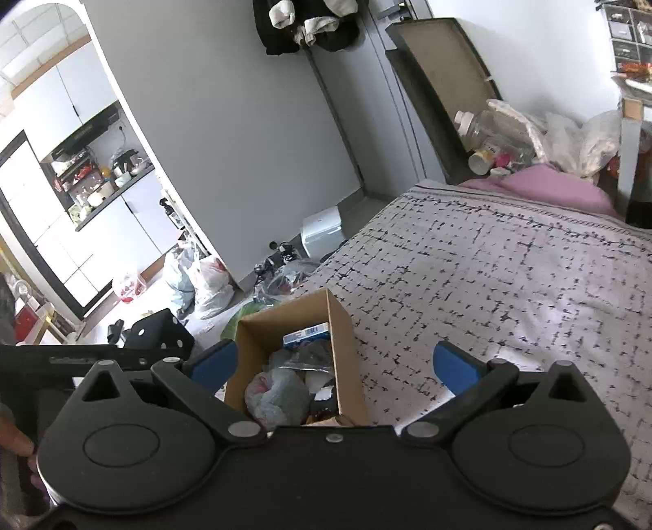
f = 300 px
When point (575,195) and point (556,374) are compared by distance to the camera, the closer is point (556,374).
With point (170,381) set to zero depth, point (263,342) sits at 40 centimetres.
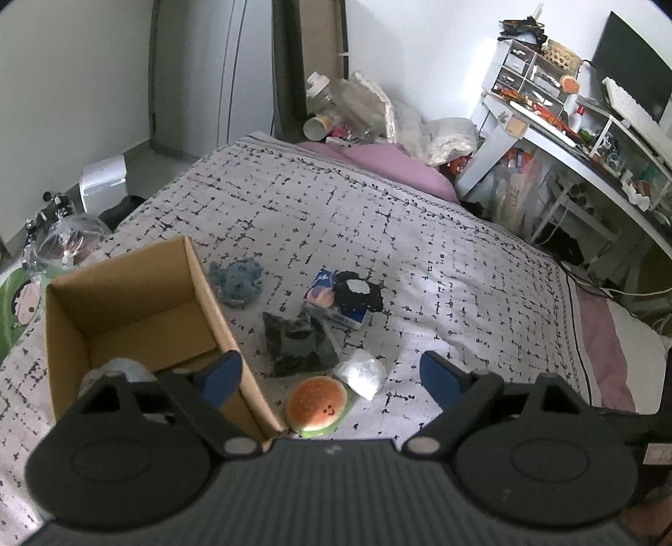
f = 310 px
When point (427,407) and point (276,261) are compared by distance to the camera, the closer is point (427,407).
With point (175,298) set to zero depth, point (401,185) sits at 27 centimetres.
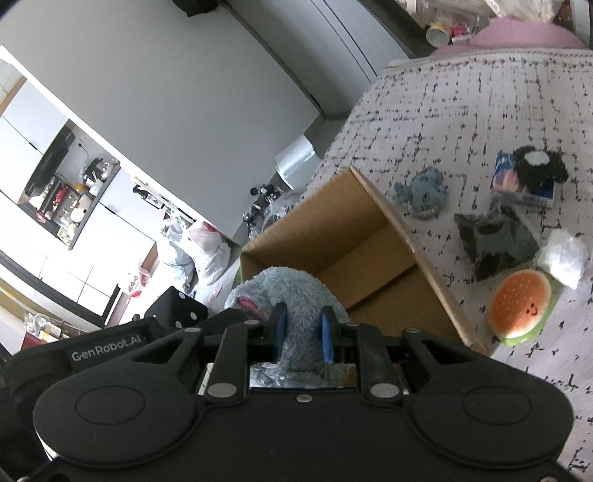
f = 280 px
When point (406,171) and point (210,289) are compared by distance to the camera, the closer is point (406,171).
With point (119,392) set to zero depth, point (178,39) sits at 89 centimetres.
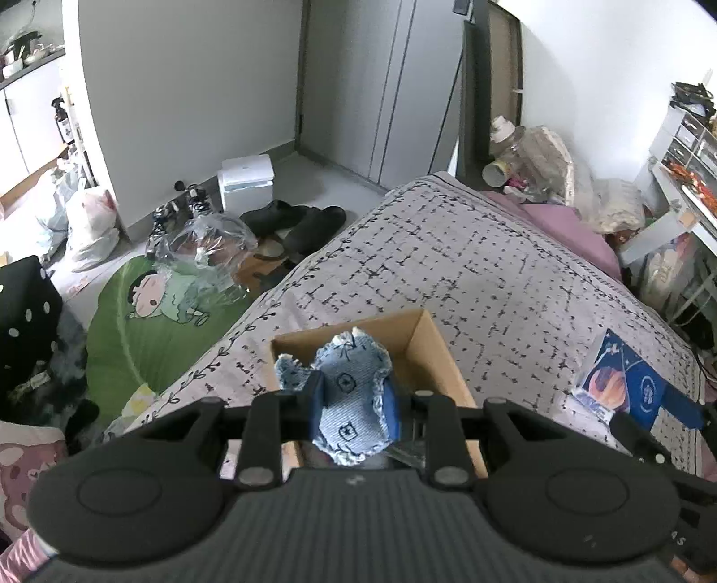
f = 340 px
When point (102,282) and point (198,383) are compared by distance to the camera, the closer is point (198,383).
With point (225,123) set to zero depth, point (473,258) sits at -62 centimetres.
